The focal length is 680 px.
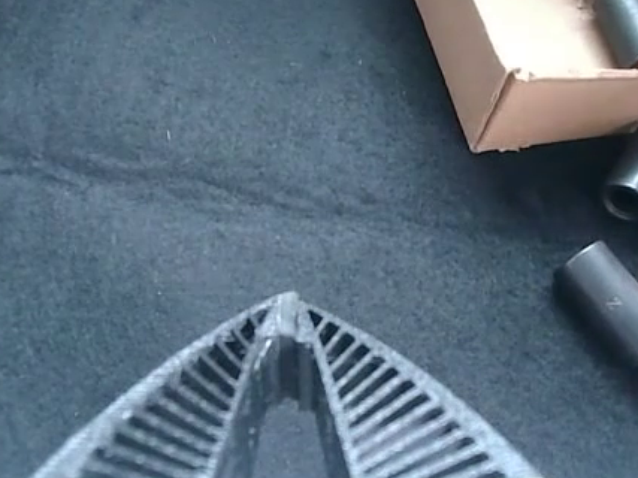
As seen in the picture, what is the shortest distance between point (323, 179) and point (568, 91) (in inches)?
3.05

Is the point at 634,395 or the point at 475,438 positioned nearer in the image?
the point at 475,438

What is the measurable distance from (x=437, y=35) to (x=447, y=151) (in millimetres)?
45

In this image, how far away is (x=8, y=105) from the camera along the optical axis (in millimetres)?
211

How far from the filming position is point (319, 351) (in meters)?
0.115

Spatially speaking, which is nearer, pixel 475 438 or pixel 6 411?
pixel 475 438

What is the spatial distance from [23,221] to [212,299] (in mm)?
58

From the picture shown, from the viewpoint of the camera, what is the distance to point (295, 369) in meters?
0.125

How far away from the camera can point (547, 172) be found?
0.219m

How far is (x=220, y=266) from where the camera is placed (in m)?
0.194

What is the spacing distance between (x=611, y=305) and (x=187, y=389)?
13.3 centimetres

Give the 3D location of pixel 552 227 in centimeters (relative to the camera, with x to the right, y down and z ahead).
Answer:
(7.3, -0.3, 21.0)

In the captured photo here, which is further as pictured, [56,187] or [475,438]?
[56,187]

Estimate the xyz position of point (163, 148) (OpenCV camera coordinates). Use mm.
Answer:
(-48, -28, 209)

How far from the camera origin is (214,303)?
0.190 meters

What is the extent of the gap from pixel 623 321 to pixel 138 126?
0.507 ft

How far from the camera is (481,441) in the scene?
93 millimetres

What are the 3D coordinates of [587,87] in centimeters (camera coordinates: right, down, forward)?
(7.9, -4.5, 19.5)

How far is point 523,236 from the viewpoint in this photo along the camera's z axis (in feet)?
0.677

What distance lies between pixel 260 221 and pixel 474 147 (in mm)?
75

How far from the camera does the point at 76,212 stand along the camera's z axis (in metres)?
0.199
